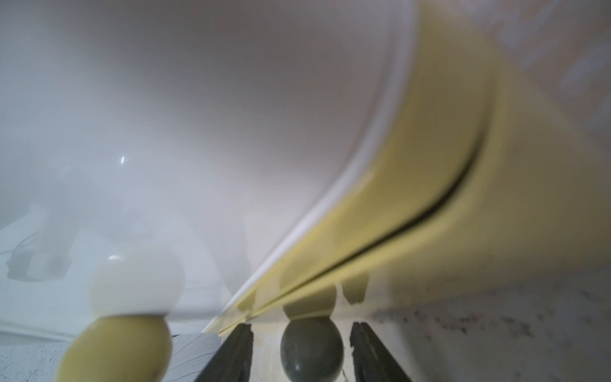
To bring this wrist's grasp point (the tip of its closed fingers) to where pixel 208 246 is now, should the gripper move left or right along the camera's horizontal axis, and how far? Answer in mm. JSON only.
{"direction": "left", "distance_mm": 23}

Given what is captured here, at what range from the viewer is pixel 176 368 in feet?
1.722

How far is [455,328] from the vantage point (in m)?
0.075

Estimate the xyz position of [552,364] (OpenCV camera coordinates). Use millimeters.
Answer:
(64, 38, 54)

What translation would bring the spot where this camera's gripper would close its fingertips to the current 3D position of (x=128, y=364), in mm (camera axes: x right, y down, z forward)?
(-49, -9, -36)

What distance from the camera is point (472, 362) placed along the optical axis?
0.069 meters

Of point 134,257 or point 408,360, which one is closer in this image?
point 134,257

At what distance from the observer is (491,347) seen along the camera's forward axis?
0.065m

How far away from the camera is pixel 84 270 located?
0.054 metres

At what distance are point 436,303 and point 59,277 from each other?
0.119 m

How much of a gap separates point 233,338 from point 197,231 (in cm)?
5.2

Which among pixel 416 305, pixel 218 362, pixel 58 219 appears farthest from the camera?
pixel 416 305

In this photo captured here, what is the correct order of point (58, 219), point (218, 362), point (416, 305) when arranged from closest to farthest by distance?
point (58, 219) < point (218, 362) < point (416, 305)

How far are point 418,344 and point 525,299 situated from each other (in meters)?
0.042

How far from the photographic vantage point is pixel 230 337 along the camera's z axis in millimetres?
82

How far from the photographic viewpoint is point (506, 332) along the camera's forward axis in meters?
0.063

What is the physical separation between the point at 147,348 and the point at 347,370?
0.103 meters

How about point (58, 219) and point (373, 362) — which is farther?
point (373, 362)

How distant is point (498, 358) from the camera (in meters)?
0.063

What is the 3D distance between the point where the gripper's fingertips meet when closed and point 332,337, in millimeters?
15

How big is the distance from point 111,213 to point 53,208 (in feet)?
0.033

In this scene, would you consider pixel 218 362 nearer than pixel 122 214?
No

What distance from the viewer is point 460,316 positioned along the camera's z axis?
2.90 inches

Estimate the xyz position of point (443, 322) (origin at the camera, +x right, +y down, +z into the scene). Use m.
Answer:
(0.052, 0.041, 0.078)

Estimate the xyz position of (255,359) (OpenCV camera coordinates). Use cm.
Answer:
(-5.8, 18.1, 26.7)
